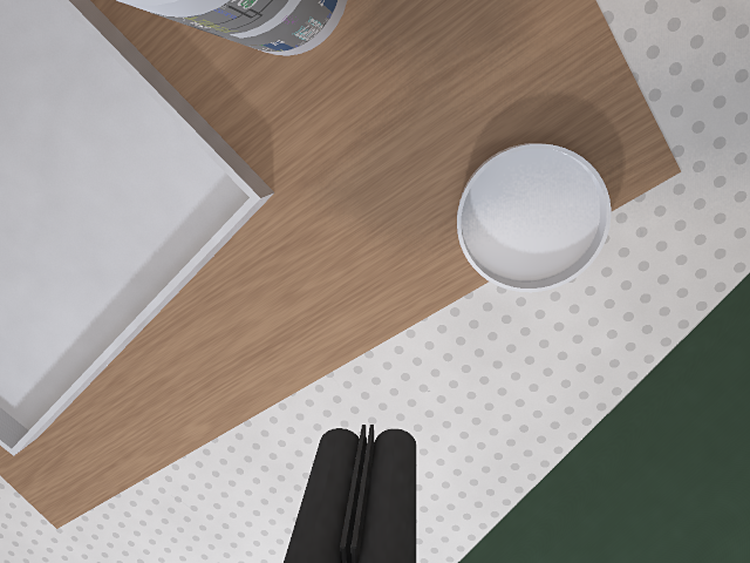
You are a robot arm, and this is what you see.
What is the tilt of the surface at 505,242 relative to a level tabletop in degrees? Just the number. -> 0
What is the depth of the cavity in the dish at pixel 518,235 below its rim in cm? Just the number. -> 1.1
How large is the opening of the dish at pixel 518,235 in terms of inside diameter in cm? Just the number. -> 7.4
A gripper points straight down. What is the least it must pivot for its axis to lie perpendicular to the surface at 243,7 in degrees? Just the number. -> 90
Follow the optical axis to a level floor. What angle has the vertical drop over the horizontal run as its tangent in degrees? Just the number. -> 68
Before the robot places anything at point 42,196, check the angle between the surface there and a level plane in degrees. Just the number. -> 0
